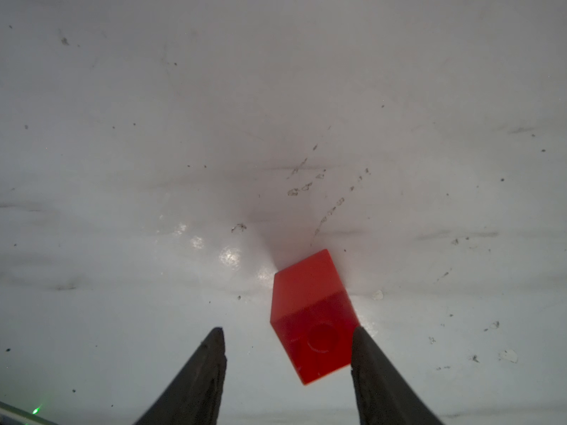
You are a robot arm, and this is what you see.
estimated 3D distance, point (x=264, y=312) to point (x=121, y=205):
3.8 inches
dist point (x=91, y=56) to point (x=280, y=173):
4.0 inches
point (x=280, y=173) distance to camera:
4.8 inches
